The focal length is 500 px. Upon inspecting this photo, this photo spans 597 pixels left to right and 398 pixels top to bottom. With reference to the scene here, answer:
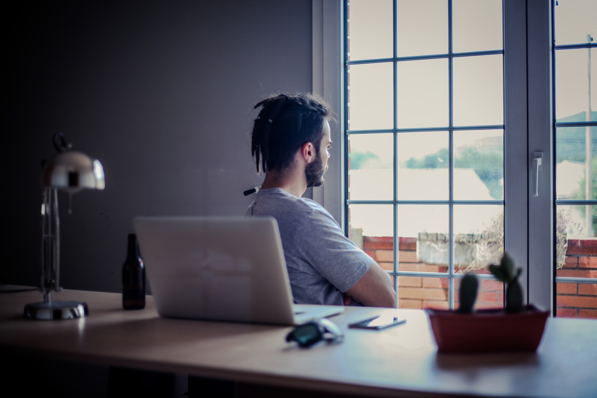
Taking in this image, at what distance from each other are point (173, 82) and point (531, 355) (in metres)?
2.48

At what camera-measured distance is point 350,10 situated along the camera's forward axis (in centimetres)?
269

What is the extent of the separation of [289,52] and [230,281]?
181 cm

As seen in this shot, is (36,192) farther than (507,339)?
Yes

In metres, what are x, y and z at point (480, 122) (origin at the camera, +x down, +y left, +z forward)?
(-0.38, -0.91, 2.49)

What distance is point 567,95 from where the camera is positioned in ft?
7.74

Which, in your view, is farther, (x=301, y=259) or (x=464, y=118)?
(x=464, y=118)

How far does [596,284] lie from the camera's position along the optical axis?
92.8 inches

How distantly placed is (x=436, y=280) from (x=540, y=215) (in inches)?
23.1

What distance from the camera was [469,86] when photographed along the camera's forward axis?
2506mm

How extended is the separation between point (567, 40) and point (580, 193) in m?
0.72

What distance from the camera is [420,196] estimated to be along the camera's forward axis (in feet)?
8.44

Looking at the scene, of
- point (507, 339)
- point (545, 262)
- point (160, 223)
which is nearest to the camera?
point (507, 339)

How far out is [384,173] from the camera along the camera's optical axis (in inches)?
104

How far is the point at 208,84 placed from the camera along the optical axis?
282 cm

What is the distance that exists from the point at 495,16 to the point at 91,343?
2.33 m

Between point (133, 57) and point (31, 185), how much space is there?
3.50 feet

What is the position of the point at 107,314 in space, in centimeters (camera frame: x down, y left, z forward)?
(32, 52, 137)

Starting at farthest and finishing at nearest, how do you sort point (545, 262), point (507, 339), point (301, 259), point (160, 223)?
point (545, 262)
point (301, 259)
point (160, 223)
point (507, 339)

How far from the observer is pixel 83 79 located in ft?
10.3

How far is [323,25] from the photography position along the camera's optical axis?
2.62 m

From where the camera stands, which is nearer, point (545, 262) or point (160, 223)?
point (160, 223)

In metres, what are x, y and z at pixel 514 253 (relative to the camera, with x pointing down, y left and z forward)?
(0.26, -1.02, 2.37)
